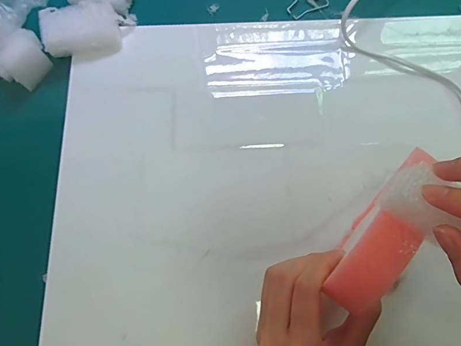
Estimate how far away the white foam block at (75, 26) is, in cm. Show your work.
Endpoints: (39, 29), (120, 29)
Real span ≈ 7.2 cm
Span in the image = 120 - 39 = 81 px
Focal length ≈ 360 px
Distance from the camera = focal length · real span / span in the image = 360 · 7.2 / 81 = 32.0 cm
